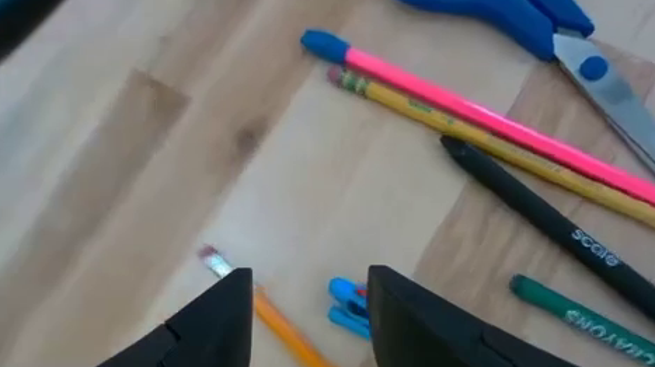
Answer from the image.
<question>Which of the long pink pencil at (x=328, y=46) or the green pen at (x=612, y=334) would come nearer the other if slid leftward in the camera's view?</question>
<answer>the green pen</answer>
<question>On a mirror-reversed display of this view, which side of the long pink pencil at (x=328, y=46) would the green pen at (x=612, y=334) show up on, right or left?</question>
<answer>left</answer>
